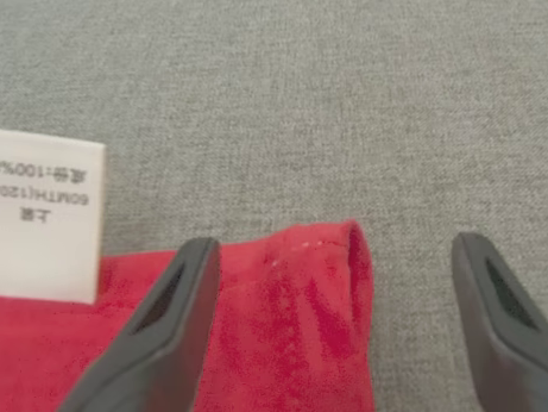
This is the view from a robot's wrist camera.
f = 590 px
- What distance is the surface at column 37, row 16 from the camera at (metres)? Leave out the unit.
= 0.235
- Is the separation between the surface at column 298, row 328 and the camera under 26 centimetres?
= Yes
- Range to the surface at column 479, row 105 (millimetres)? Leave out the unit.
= 162
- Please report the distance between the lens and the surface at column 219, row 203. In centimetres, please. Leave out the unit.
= 15.0
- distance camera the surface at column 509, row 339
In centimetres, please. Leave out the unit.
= 8.1
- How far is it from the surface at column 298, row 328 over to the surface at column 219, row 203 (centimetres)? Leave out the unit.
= 4.4
